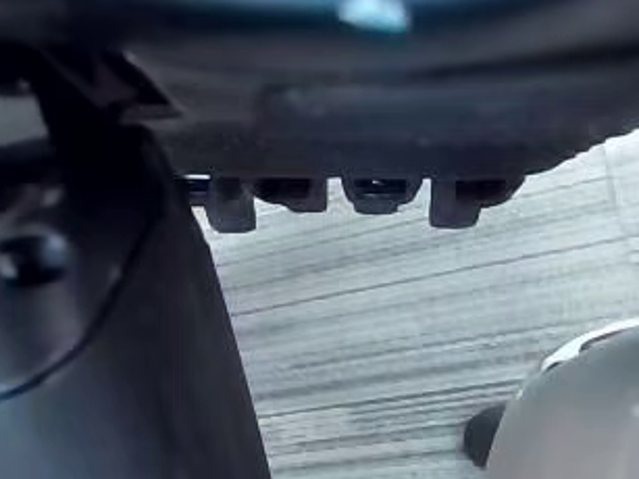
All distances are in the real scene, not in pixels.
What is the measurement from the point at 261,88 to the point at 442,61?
1.6 centimetres

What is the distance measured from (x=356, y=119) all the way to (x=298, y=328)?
0.60 meters

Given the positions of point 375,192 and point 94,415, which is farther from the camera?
point 375,192

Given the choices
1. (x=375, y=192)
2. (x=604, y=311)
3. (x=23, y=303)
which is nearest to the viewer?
(x=23, y=303)

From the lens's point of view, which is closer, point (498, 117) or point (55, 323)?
point (55, 323)

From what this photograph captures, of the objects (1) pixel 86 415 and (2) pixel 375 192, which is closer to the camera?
(1) pixel 86 415

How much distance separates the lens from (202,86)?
0.196ft

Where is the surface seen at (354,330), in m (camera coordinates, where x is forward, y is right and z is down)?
(0.642, 0.036, 0.095)

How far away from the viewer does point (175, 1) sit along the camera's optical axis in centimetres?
4.9

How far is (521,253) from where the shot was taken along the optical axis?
0.62 m

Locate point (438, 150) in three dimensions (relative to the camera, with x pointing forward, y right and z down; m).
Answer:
(0.078, 0.014, -0.010)

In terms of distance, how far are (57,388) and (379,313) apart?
0.61 m

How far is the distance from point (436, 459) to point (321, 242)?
10.05 inches

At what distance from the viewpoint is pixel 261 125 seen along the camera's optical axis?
0.07 metres

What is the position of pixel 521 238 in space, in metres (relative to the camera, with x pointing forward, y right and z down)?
(0.621, 0.193, 0.002)

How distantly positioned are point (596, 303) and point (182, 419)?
1.934 feet

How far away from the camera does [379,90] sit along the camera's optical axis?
0.06 metres

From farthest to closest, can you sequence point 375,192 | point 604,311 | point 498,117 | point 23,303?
1. point 604,311
2. point 375,192
3. point 498,117
4. point 23,303

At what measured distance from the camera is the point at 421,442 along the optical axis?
584 mm

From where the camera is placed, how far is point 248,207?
11.4 cm

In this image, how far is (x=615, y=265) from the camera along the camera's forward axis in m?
0.59

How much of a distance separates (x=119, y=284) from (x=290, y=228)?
66.0 cm

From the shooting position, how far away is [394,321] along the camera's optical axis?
0.63 metres
